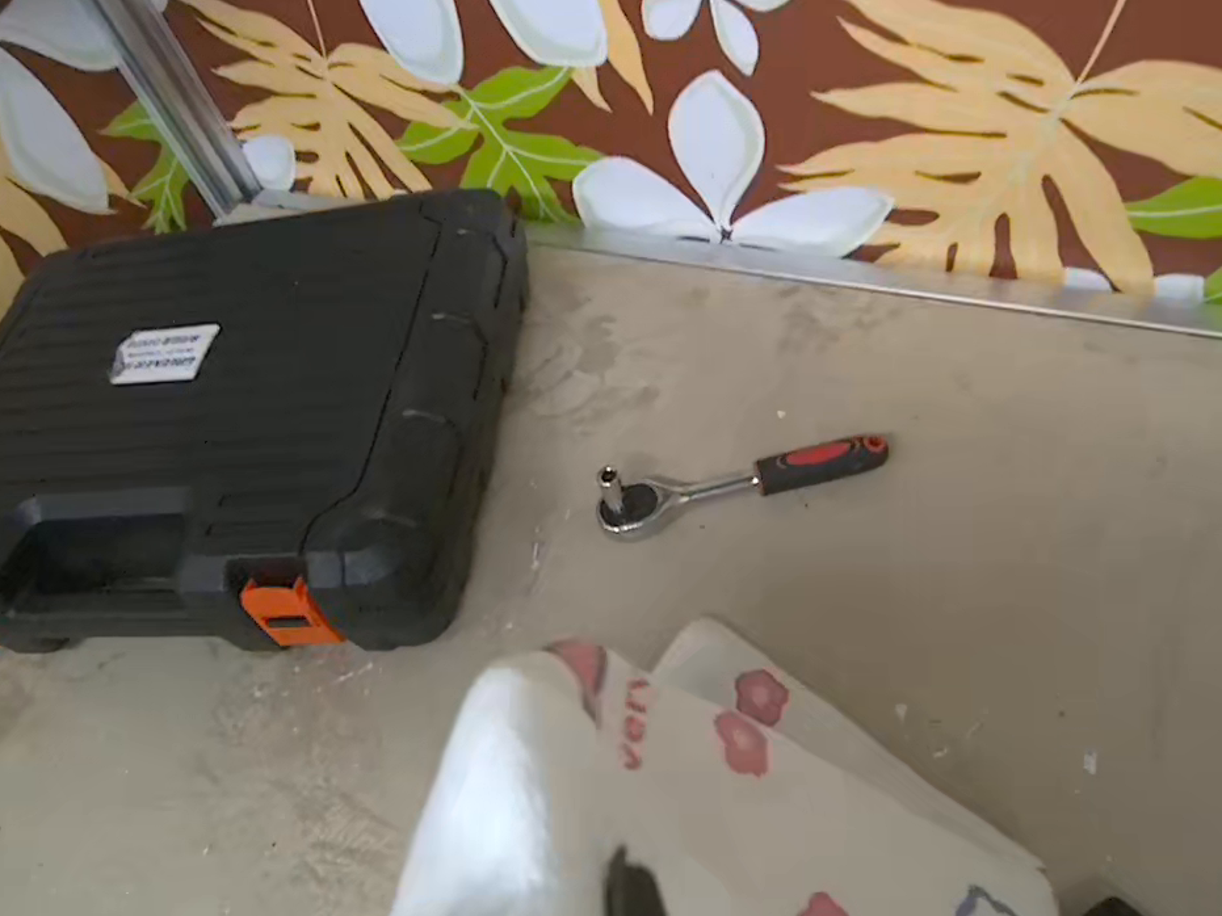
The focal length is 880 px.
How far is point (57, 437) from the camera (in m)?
0.510
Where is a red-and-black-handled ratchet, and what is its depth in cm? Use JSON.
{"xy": [634, 509], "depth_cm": 45.8}
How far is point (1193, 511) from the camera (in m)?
0.400
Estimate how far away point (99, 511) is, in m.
0.471
